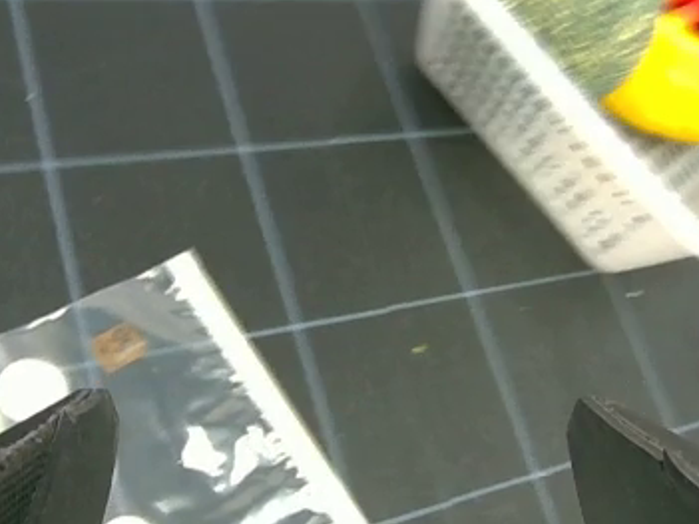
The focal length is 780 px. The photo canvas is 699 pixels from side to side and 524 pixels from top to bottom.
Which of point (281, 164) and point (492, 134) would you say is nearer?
point (281, 164)

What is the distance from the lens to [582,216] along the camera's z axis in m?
0.46

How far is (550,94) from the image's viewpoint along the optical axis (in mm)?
393

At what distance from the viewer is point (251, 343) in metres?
0.39

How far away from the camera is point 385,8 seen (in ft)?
1.72

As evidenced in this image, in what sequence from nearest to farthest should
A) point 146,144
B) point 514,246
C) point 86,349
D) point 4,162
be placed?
point 86,349 < point 4,162 < point 146,144 < point 514,246

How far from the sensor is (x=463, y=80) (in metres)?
0.48

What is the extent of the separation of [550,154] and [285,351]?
19.0 cm

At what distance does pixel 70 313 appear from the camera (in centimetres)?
36.7

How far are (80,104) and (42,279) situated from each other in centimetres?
10.3

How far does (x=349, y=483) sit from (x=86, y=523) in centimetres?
25.6

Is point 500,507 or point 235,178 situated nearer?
point 500,507

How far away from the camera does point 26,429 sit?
0.402 feet

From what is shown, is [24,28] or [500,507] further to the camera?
[24,28]

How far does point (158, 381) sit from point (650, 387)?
28.9cm

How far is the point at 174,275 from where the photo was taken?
1.289ft

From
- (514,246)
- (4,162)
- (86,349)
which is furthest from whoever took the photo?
(514,246)

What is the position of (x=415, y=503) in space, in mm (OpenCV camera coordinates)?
(33, 120, 382)

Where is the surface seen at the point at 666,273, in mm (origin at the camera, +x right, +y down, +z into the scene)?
(207, 8, 508)

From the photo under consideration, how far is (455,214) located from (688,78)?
0.17 m

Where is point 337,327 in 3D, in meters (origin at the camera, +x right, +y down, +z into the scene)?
(-0.006, 0.035, 0.411)

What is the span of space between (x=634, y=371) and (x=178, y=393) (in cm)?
27.1

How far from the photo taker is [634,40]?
422 millimetres
